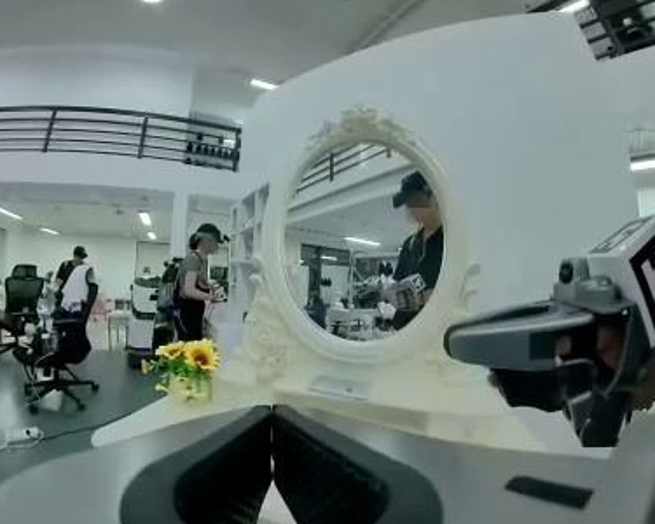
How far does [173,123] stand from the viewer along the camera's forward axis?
3618 millimetres

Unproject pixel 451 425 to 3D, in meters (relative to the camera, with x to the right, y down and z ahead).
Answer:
(0.291, 0.353, 0.521)

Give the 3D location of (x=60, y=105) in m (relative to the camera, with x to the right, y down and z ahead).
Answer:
(-3.997, -2.636, 2.500)

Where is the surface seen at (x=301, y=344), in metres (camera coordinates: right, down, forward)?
(-0.067, 0.228, 0.700)

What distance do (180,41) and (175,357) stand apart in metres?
5.490

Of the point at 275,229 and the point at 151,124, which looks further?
the point at 151,124

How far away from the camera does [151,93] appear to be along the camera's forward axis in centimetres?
348.4

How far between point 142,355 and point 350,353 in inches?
110.15

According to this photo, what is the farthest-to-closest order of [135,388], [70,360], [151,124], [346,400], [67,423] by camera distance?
[151,124] → [135,388] → [70,360] → [67,423] → [346,400]

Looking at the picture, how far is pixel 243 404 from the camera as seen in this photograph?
0.591 meters

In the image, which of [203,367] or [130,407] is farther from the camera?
[130,407]

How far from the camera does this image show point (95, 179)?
2.795 m

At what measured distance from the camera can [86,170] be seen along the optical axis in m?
2.722

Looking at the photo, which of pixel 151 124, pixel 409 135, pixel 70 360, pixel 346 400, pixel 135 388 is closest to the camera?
pixel 346 400

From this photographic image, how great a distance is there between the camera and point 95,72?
113.16 inches

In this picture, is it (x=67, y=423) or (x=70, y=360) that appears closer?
(x=67, y=423)

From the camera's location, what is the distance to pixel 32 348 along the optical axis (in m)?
1.140

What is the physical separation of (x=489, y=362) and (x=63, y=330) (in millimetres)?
2488

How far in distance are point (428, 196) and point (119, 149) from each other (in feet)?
14.699

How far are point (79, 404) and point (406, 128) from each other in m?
2.613

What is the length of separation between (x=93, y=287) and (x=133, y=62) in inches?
173.19

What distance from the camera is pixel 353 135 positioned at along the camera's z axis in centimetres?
74.2

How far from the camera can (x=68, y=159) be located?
101.15 inches
